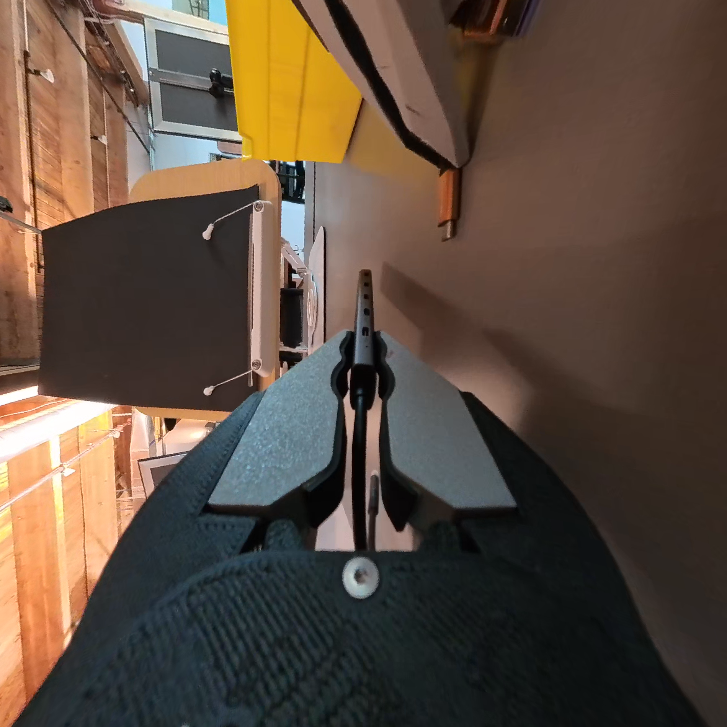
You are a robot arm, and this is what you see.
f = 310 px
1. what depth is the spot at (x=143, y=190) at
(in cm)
43.5 cm
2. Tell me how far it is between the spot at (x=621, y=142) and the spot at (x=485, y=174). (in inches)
2.1 in
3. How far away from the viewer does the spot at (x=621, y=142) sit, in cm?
7.2 cm
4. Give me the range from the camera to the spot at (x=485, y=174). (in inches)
4.6 in
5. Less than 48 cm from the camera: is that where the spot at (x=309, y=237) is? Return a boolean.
False
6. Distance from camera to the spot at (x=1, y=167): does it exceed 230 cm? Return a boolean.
True
